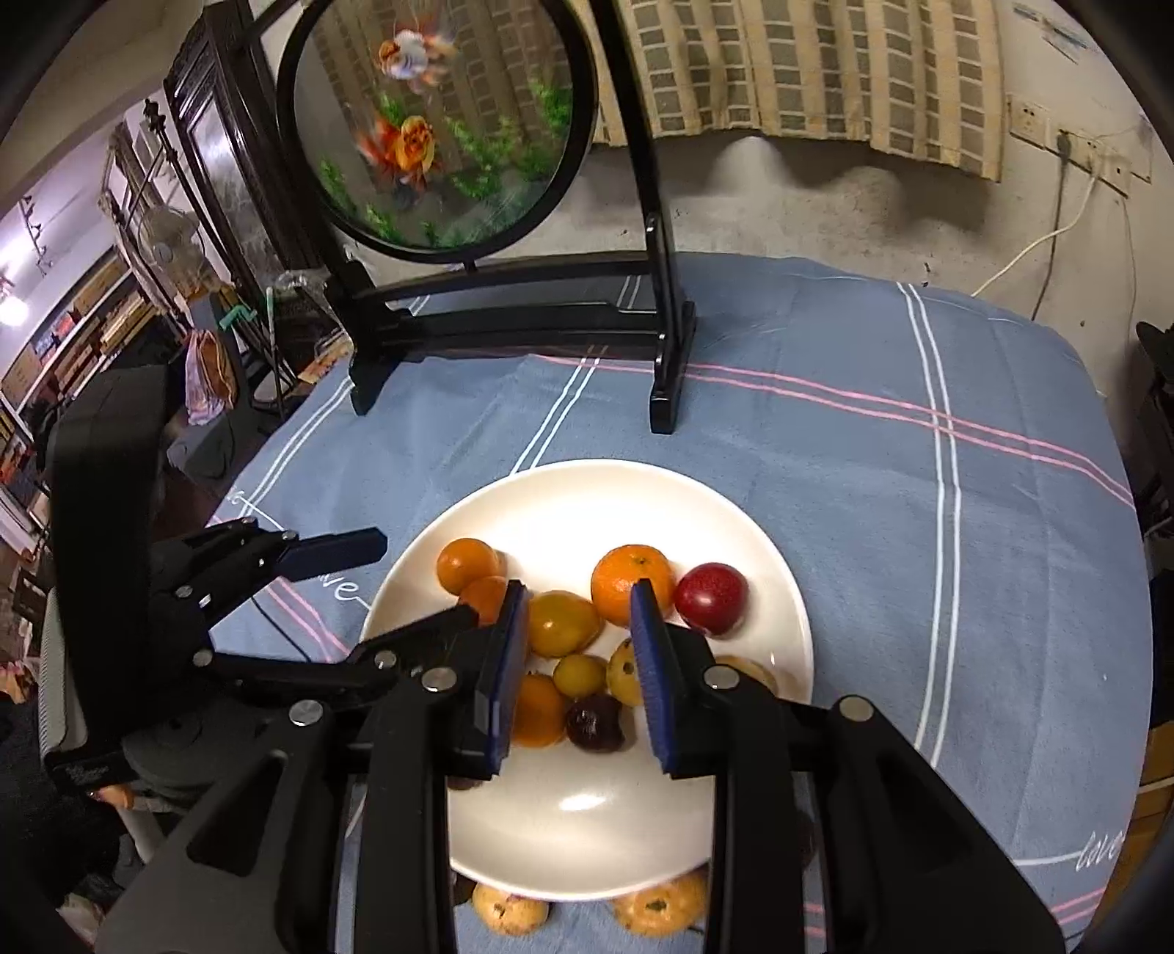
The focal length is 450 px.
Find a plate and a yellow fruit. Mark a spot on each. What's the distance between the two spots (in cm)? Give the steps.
Plate: pixel (588, 492), depth ~ 29.0 cm
Yellow fruit: pixel (562, 622), depth ~ 22.5 cm
Difference in the image plane ~ 6.7 cm
Depth difference = 29.0 - 22.5 = 6.5 cm
Distance = sqrt(difference in the image plane**2 + depth difference**2) = sqrt(6.7**2 + 6.5**2) = 9.3 cm
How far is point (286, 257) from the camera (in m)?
1.129
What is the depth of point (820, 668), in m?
0.201
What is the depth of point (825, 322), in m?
0.345
